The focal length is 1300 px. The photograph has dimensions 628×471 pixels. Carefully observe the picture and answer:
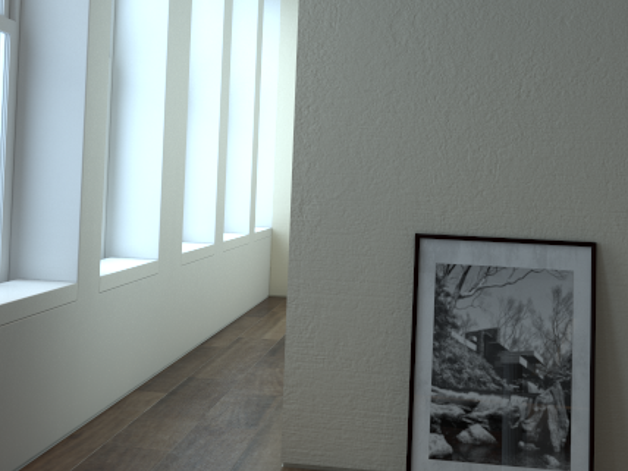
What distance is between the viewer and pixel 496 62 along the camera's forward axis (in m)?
5.33

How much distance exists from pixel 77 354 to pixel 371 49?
191cm

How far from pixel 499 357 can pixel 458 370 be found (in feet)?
0.55

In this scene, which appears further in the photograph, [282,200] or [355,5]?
[282,200]

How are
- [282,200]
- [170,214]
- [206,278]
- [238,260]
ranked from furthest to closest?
[282,200]
[238,260]
[206,278]
[170,214]

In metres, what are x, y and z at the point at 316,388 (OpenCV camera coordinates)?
(0.00, 0.62, 5.45)

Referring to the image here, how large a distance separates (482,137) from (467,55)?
0.34 metres

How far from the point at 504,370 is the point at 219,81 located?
188 inches

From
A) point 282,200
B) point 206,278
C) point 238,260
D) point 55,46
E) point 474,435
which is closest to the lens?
point 474,435

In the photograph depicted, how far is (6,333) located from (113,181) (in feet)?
9.31

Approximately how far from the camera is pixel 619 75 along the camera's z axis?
17.4 feet

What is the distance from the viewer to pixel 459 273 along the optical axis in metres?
5.34

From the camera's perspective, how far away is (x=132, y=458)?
5.42m

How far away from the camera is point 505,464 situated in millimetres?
5226

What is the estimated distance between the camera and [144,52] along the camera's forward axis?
24.7 feet

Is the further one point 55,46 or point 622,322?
point 55,46

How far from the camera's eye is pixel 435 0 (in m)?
5.34

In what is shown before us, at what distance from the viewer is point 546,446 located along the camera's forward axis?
5.22 m

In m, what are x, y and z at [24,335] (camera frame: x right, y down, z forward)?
(-1.13, 0.39, 5.05)

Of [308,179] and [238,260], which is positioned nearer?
[308,179]

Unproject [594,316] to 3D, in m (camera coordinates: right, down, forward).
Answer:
(1.08, 0.31, 5.27)

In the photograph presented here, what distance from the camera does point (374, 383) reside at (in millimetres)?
5427

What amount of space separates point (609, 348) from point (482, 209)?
2.38 feet
